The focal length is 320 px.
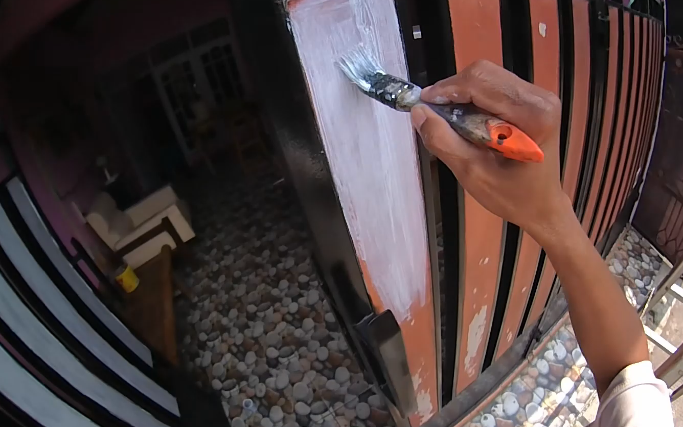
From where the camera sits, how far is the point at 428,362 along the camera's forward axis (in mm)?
547

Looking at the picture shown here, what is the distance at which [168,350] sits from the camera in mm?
1318

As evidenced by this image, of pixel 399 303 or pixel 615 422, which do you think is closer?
pixel 615 422

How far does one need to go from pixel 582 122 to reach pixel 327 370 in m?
1.52

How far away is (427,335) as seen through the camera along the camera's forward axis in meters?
0.49

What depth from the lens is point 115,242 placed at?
2146 millimetres

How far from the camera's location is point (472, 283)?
1.635 feet

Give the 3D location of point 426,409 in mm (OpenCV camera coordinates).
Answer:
(217, 521, 700)

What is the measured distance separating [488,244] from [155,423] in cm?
108.2

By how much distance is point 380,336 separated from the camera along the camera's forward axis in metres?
0.31

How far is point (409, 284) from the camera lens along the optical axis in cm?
39.7

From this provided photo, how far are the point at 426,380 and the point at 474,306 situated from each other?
0.657 ft

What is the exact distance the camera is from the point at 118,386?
0.73m

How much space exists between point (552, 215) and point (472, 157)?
64 millimetres

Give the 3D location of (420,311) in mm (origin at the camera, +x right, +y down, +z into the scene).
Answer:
(116, 145, 442)

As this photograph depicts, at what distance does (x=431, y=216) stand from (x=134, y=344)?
116.8 cm

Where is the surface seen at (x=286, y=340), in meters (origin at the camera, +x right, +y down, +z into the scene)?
(-0.325, 0.715, 1.670)

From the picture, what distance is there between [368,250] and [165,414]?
1074 mm

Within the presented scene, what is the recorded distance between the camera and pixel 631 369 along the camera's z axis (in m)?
0.16
